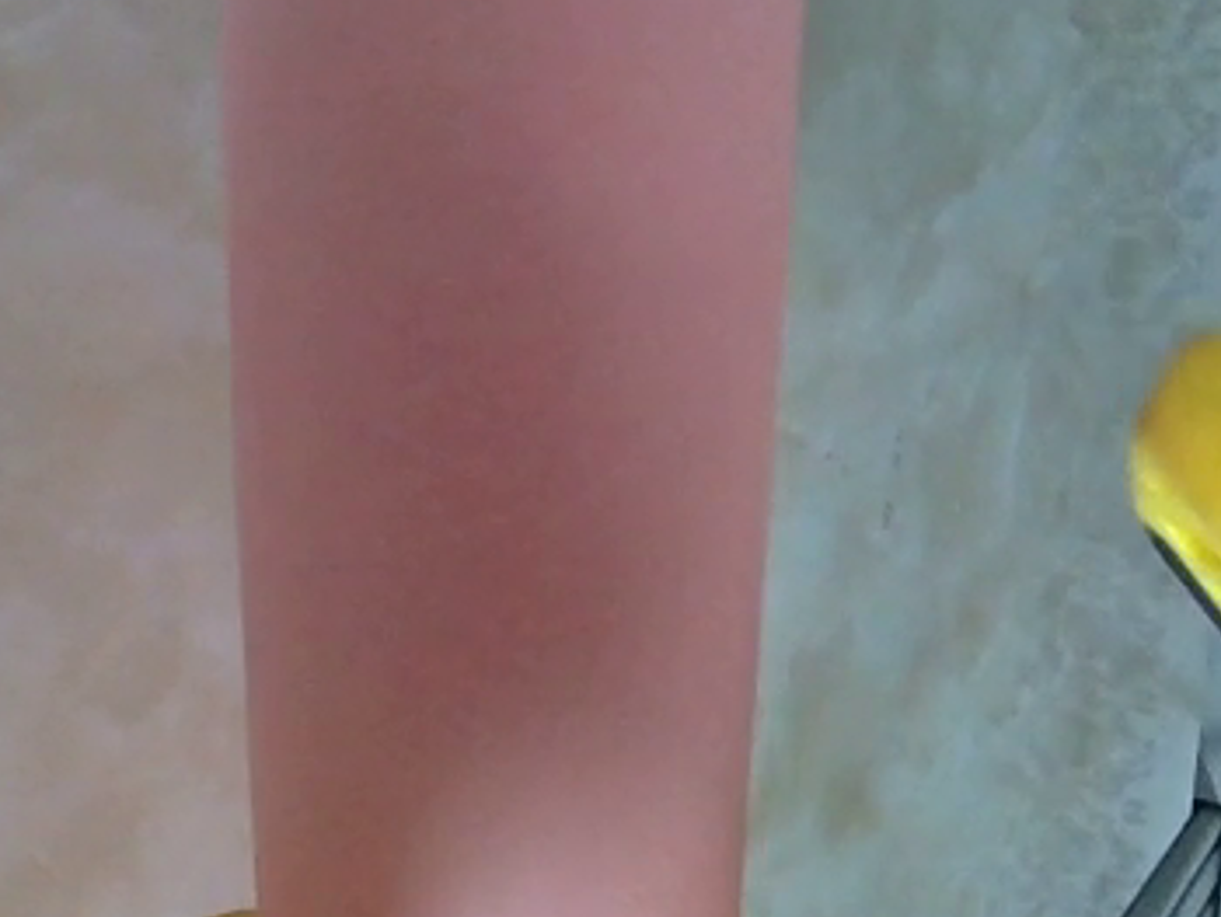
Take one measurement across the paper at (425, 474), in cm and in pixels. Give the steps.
Physical size ≈ 2.4 cm
Opposite edges: (238, 474), (769, 474)
Size in pixels = 769 - 238 = 531 px
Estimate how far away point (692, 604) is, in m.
0.06
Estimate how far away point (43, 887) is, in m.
0.15
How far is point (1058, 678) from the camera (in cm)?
41.1
